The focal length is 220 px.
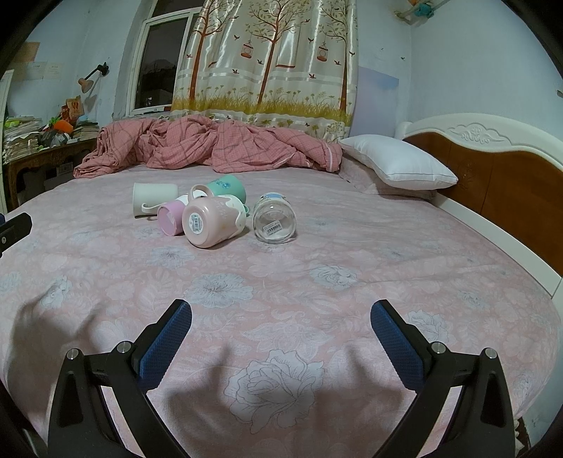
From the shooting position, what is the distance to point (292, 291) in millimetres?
267

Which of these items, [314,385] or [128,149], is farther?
[128,149]

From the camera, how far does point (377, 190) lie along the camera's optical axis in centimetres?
88.4

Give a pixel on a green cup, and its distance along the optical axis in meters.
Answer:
(227, 187), 0.461 meters

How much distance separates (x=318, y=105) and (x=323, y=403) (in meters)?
1.405

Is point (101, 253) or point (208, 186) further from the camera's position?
point (208, 186)

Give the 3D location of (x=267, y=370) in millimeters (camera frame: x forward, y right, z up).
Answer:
(158, -12, -112)

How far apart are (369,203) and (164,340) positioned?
30.45 inches

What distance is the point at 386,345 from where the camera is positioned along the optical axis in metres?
0.086

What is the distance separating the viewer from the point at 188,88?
108.0cm

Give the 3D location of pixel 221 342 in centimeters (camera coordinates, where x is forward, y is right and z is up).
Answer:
(18.0, -5.6, -9.8)

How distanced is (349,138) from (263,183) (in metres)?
0.709

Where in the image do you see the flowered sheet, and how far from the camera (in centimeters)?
[282,282], 28.5 centimeters

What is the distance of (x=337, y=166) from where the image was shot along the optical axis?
1166 millimetres

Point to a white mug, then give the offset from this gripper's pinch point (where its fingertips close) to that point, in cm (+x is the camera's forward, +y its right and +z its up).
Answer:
(155, 197), offset (29.5, -28.7, 12.7)

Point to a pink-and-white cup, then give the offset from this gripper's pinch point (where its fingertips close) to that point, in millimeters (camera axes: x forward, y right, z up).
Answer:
(171, 218), offset (228, -201, 71)

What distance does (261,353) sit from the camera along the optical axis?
174 millimetres

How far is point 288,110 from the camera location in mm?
1192

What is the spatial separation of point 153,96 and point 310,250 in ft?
6.004

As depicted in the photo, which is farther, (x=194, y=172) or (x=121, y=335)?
(x=194, y=172)

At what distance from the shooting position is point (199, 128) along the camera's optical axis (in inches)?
41.13

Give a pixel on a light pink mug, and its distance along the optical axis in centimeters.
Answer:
(211,222), 32.7 centimeters

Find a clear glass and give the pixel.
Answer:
(275, 218)
